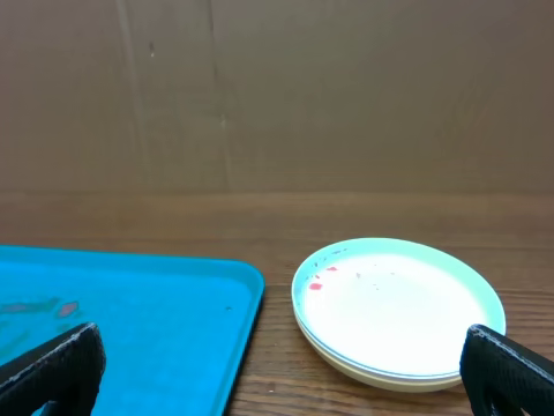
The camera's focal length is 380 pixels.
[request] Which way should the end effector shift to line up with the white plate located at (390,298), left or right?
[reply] right
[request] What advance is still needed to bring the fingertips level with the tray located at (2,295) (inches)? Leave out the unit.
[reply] 10
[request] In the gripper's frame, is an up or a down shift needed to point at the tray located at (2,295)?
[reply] down
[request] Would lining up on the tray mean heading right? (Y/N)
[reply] N
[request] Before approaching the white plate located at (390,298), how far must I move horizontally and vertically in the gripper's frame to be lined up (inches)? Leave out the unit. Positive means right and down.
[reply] (4, 7)
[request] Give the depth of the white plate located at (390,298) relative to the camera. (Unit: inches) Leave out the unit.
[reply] 15
